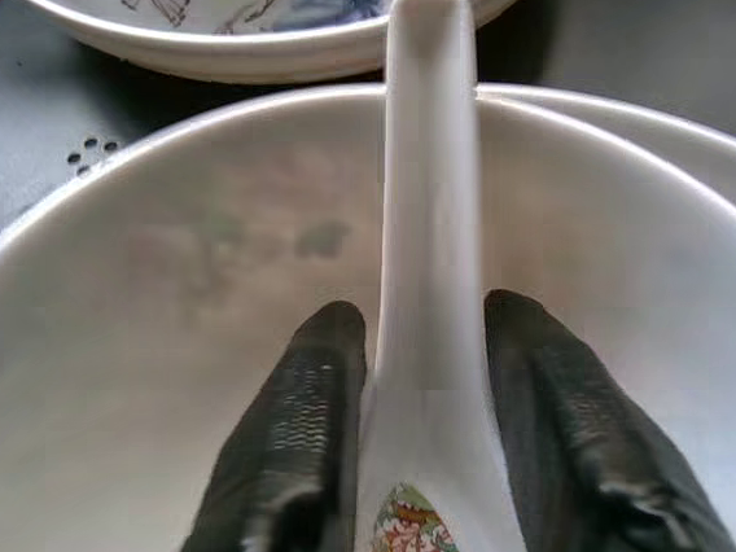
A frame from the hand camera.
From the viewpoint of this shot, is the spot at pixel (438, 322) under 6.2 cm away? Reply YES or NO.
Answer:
NO
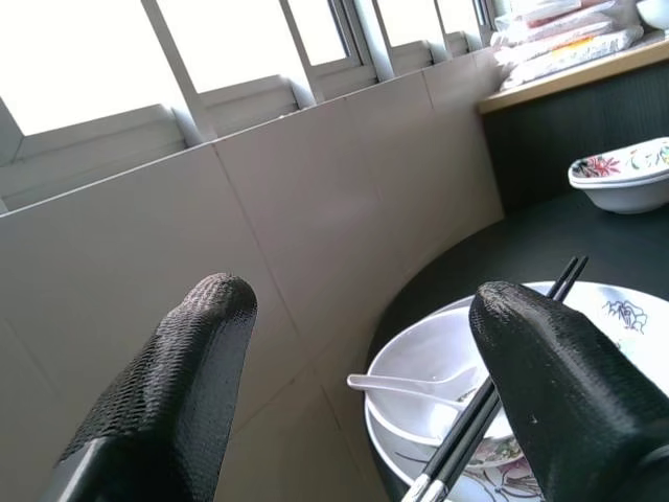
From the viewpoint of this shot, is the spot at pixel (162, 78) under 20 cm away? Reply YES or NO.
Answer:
NO
